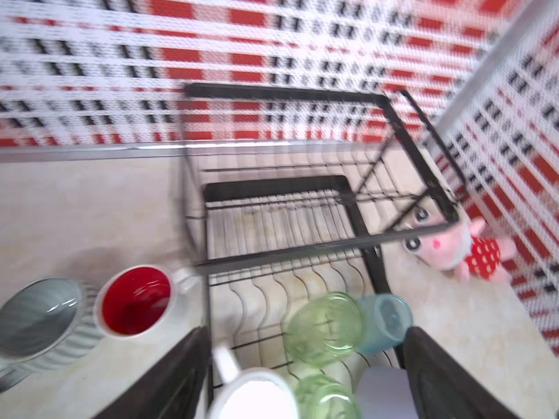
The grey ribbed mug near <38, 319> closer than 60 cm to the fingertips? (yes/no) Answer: Yes.
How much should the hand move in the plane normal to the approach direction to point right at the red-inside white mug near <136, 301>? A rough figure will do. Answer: It's 24 cm to the left and 18 cm down in the gripper's frame.
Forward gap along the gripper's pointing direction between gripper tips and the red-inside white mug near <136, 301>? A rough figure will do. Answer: 18 cm.
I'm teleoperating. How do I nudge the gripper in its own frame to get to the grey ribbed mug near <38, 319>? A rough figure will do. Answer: The TCP reaches the grey ribbed mug near <38, 319> after a tool-frame translation of 34 cm to the left, 17 cm down and 15 cm forward.
